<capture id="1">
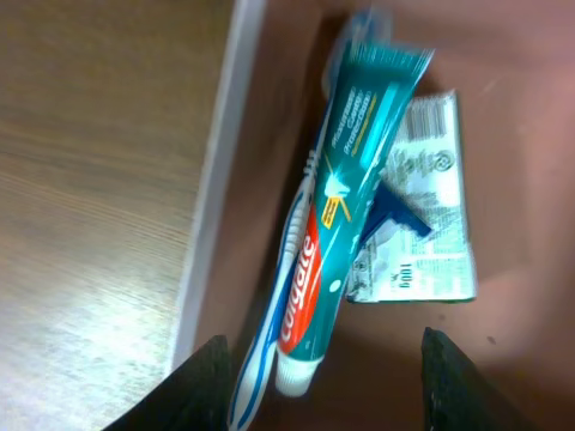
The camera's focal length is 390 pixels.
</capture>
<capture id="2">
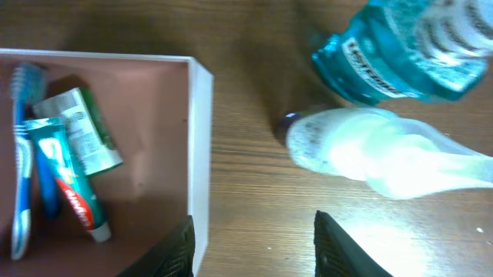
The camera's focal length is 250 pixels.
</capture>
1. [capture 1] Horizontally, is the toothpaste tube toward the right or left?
right
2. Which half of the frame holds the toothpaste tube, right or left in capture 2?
left
